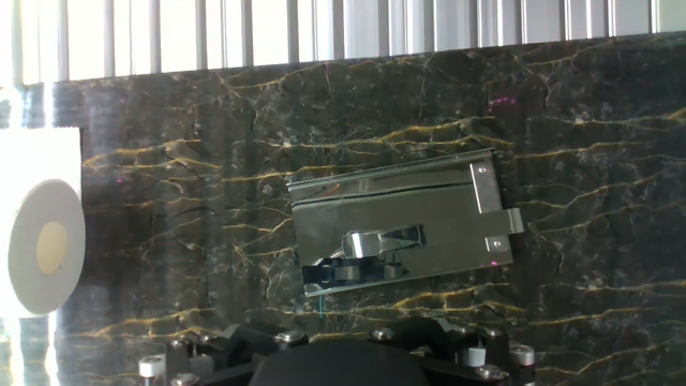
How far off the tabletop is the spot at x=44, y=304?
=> 5.9 cm
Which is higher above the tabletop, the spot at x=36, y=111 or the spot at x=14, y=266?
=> the spot at x=14, y=266
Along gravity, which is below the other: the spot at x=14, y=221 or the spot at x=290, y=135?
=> the spot at x=290, y=135
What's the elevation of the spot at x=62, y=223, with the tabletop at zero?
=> 3.4 cm
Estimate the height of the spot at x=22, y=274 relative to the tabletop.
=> 8.2 cm
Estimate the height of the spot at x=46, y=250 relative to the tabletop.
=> 5.5 cm
